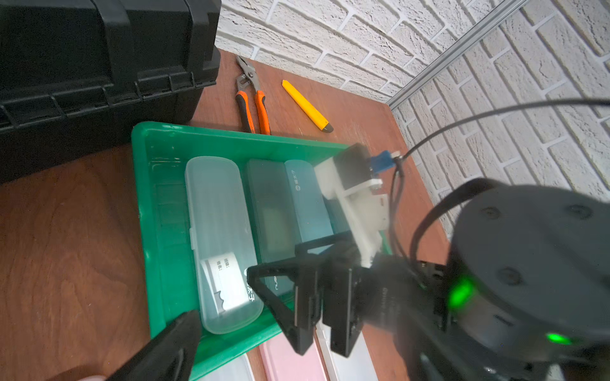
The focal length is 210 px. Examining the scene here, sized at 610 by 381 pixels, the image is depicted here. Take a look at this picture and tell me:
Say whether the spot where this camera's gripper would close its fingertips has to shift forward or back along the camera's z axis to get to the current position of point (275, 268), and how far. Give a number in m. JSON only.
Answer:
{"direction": "forward", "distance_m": 0.082}

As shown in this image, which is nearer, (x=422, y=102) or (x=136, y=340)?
(x=136, y=340)

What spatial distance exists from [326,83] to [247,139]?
0.441 meters

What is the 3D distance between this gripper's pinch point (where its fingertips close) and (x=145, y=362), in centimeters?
5.7

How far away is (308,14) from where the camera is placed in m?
0.444

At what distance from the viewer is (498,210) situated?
10.6 cm

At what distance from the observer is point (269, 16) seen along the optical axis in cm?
42.2

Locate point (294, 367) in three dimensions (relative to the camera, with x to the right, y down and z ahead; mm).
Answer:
(-7, 211, 281)

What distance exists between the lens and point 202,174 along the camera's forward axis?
29.6 centimetres

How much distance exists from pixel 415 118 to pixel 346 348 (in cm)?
83.6

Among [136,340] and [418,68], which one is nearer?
[136,340]

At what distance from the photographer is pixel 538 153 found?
22.29 inches

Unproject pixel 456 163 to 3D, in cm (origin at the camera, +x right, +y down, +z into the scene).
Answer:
(52.0, -10.3, 71.0)

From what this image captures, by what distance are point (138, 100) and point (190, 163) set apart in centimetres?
10.0

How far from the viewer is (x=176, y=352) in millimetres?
73

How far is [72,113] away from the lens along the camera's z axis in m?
0.170

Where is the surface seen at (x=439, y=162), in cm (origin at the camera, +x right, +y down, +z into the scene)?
(48.8, -11.1, 74.8)

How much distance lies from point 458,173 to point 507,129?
162mm

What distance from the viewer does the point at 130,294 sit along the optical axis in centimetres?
22.6

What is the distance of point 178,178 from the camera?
292 millimetres

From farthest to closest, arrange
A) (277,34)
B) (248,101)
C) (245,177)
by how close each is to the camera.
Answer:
(277,34)
(248,101)
(245,177)

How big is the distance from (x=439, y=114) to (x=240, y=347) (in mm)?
849

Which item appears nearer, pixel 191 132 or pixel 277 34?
pixel 191 132

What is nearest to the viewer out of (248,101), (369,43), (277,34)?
(248,101)

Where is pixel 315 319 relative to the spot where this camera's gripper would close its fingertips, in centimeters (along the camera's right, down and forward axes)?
(1.1, 3.6, 6.5)

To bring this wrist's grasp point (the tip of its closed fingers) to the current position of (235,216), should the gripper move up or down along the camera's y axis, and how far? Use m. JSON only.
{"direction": "up", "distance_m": 0.024}

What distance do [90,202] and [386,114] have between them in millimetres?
818
